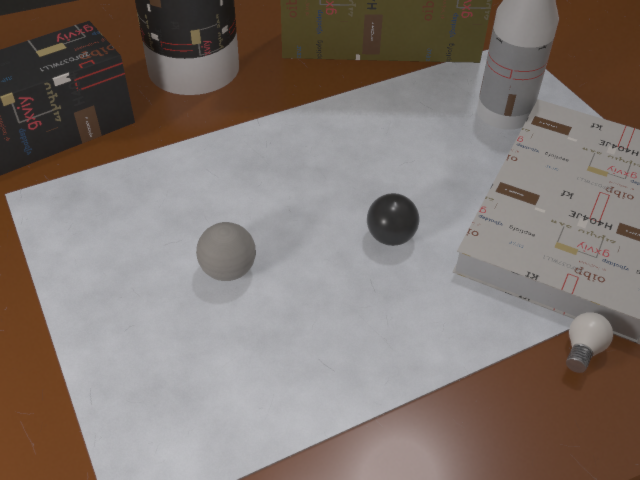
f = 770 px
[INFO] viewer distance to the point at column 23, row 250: 58.3 centimetres.
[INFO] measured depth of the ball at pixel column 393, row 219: 56.2 centimetres.
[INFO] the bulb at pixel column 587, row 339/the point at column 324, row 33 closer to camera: The bulb at pixel column 587, row 339.
